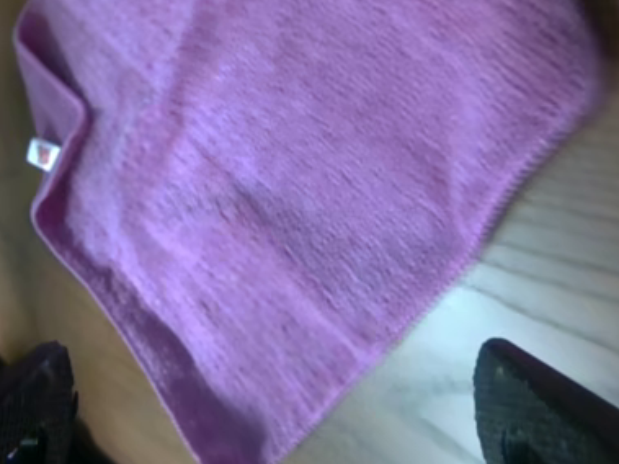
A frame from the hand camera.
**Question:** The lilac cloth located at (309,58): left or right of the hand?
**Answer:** right

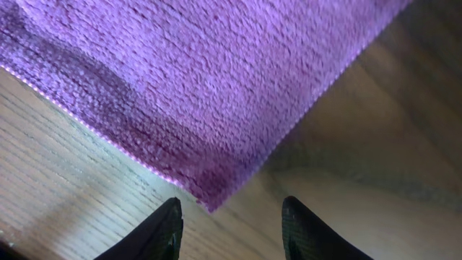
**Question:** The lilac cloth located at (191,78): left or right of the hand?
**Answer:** left

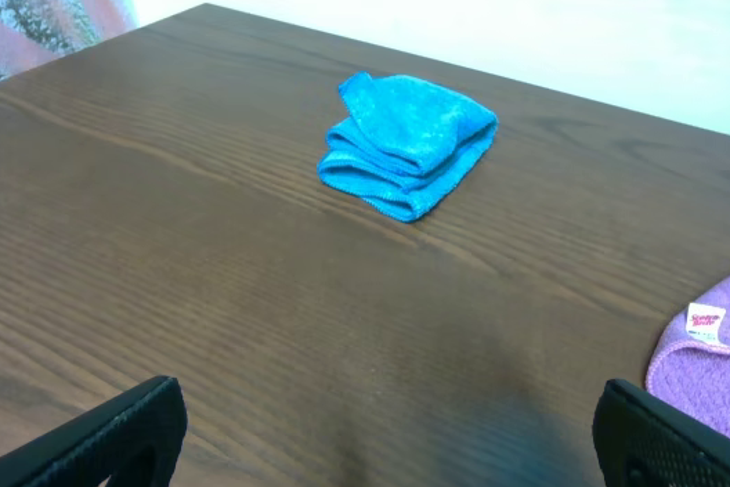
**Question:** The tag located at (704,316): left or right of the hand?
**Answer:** right

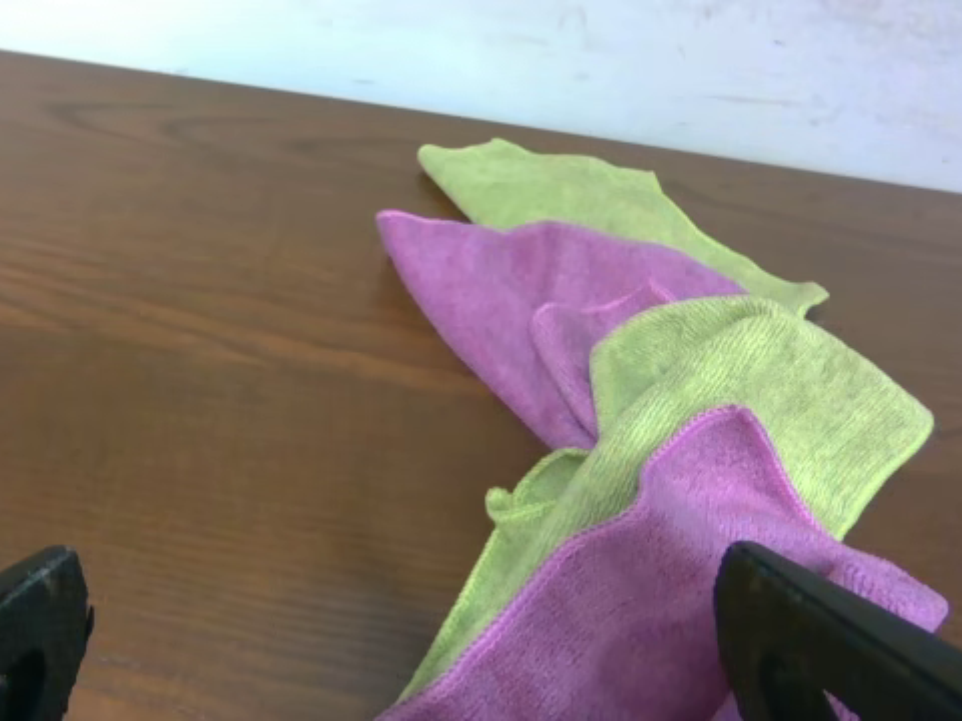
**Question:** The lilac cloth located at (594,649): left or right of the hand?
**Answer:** right

